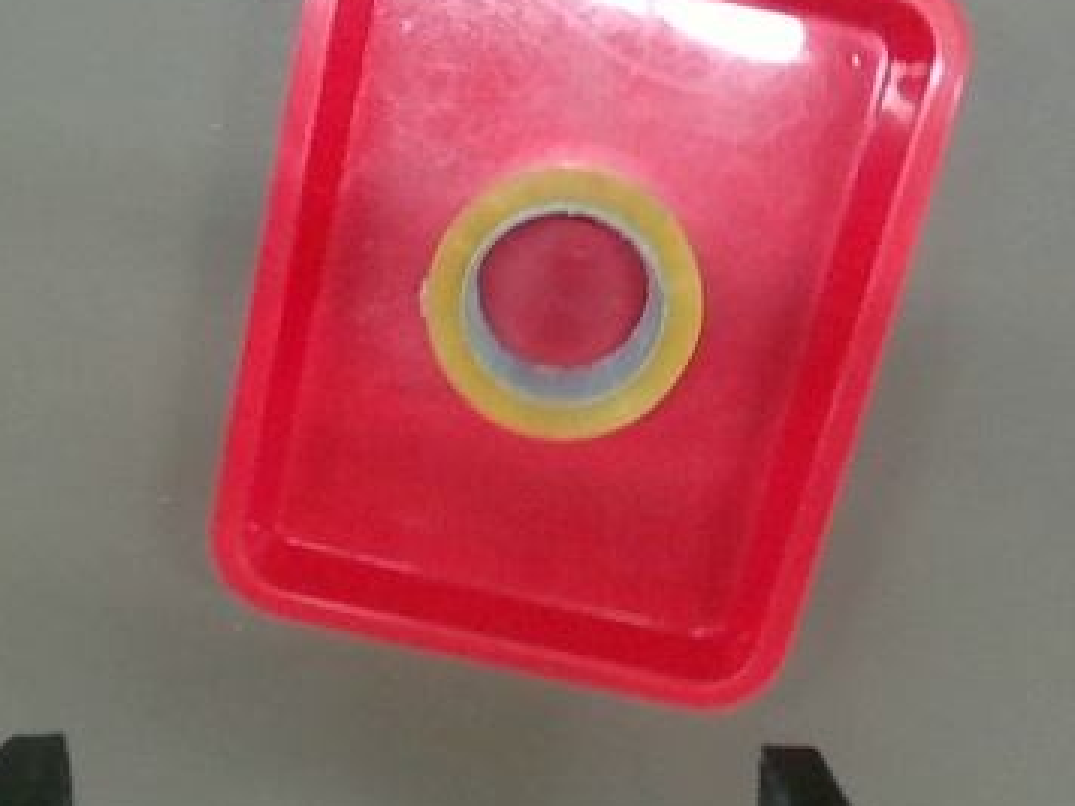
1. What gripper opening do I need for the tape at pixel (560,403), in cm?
11.3 cm.
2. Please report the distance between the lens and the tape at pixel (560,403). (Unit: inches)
18.8 in.
